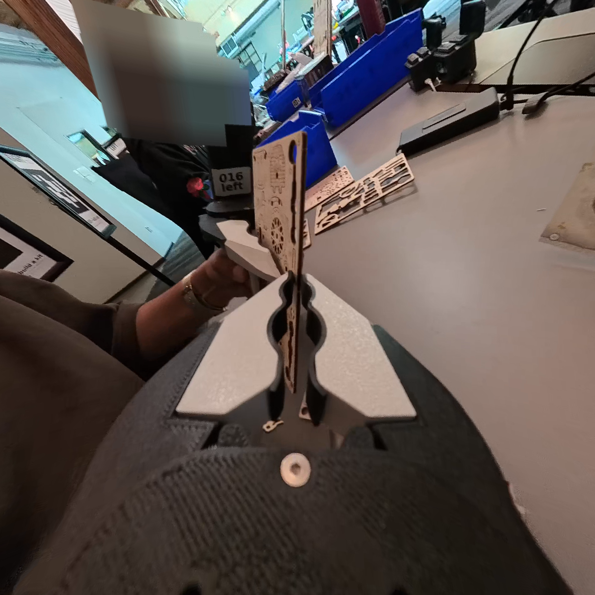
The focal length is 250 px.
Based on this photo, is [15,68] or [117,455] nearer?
[117,455]

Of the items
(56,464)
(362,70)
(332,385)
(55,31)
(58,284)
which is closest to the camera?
(332,385)

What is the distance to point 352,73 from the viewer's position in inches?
25.38

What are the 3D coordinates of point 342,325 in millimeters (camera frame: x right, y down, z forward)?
(17, 11, 94)

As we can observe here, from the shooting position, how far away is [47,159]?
316.5cm

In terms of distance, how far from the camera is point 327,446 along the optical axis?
0.673 feet

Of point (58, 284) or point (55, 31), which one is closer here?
point (55, 31)

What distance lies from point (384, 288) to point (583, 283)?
14.4 cm

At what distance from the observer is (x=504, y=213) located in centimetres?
24.6

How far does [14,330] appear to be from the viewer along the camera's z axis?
280 millimetres

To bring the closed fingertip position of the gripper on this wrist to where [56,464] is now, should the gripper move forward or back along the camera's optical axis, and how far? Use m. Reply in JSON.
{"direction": "forward", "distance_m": 0.091}

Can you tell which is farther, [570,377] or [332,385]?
[570,377]

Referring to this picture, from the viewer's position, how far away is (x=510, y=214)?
242 mm

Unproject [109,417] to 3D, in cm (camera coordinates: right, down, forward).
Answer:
(-22.0, 14.0, 29.1)

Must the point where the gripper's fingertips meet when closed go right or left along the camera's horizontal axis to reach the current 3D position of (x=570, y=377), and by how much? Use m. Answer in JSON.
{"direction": "right", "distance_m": 0.166}

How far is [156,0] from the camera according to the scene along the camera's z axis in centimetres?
412.8

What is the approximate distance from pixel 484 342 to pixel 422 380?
6.13 inches

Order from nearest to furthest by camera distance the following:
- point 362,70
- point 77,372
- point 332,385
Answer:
point 332,385 → point 77,372 → point 362,70

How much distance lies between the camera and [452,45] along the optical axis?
44.9 centimetres

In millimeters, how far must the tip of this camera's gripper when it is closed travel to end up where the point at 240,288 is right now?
156

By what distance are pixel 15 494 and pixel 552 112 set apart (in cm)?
67.1

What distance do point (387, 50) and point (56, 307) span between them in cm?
89.6

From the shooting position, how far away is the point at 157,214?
432.0 centimetres

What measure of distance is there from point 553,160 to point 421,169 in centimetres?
14.7

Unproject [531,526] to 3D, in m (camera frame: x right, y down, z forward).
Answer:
(0.119, 0.116, 0.127)

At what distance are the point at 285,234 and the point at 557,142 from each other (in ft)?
1.065

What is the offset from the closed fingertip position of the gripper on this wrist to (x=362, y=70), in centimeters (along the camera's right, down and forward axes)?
(16.9, -57.4, 49.4)
